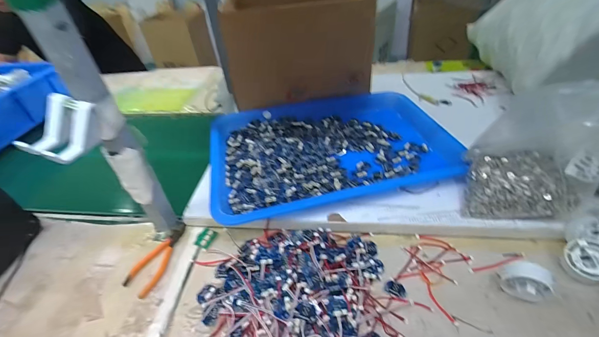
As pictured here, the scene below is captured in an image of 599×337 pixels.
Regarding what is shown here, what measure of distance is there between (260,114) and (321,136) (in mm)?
165

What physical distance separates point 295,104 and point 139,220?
45.6cm

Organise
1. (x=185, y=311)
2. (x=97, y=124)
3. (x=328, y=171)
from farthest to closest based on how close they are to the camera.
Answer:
(x=328, y=171) > (x=185, y=311) > (x=97, y=124)

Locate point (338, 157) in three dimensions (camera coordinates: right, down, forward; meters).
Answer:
(0.081, -0.023, 0.602)

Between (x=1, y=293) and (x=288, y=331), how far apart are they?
476 millimetres

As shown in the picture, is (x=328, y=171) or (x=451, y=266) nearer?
(x=451, y=266)

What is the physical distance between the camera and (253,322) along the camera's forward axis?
15.22 inches

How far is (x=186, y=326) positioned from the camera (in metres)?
0.400

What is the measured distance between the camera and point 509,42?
2.581 ft

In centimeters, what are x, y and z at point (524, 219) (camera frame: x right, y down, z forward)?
(35.2, 8.0, 45.2)

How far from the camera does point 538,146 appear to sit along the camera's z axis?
0.466 metres

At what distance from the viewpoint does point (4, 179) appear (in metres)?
0.846

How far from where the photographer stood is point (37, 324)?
0.425m

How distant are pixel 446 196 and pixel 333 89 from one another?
402mm

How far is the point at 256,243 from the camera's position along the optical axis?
48.5 centimetres

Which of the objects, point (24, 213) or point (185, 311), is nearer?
point (185, 311)

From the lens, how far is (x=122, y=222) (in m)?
0.564

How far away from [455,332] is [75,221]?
685 millimetres

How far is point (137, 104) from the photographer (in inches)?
38.25

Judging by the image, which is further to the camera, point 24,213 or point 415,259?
point 24,213

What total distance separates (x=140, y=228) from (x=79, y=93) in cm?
27.9

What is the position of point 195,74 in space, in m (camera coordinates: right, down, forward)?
(-0.425, -0.384, 1.182)

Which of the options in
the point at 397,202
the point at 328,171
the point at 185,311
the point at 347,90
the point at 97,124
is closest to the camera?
the point at 97,124
